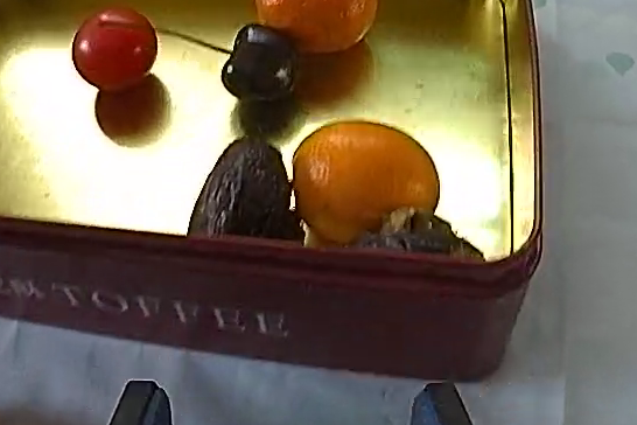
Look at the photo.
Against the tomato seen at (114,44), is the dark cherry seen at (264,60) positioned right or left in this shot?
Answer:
Right
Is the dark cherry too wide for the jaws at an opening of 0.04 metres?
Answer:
No
